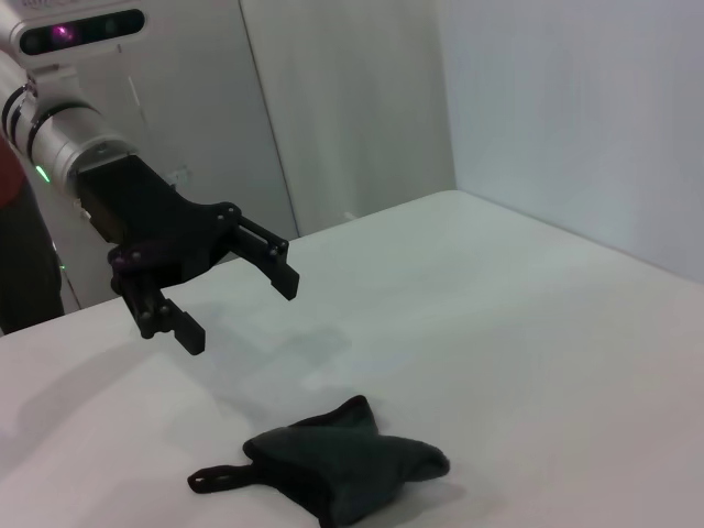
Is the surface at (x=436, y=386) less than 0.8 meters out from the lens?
Yes.
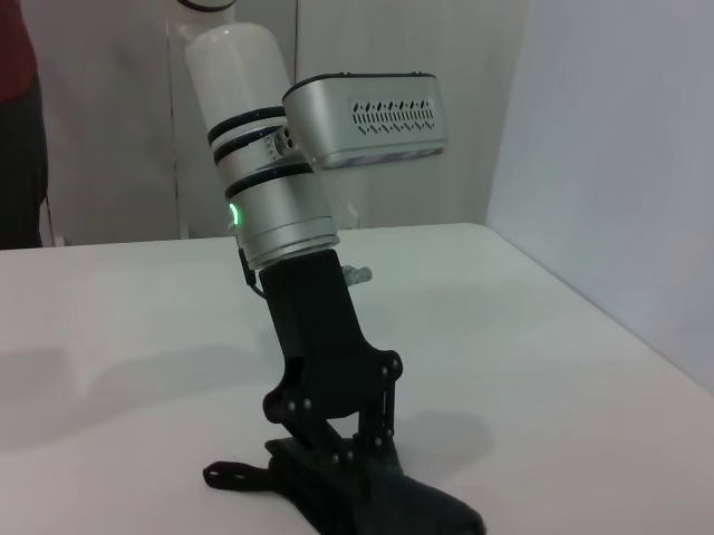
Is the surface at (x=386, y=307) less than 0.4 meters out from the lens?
No.
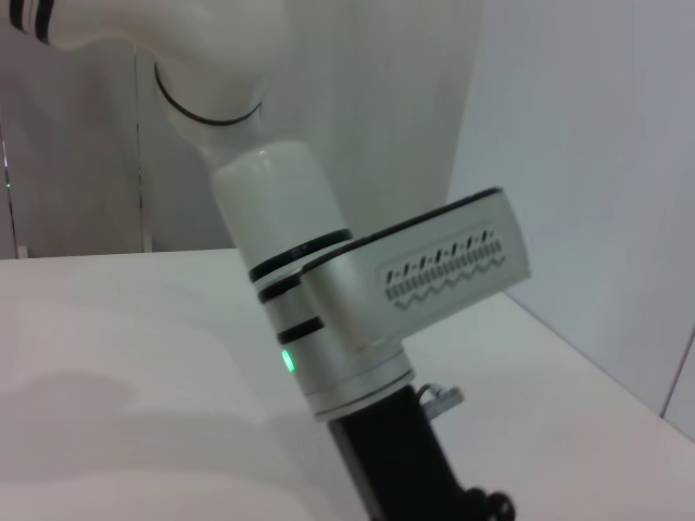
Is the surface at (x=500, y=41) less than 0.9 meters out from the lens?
Yes.
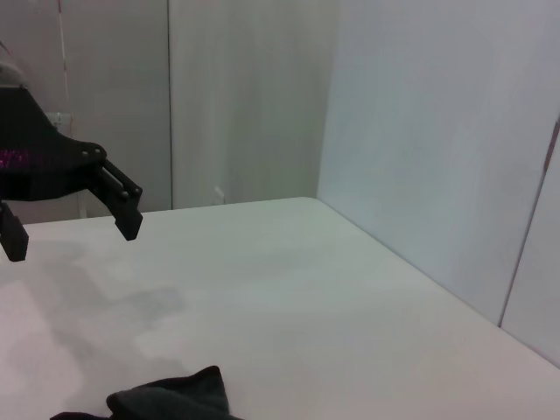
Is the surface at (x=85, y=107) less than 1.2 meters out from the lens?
No.
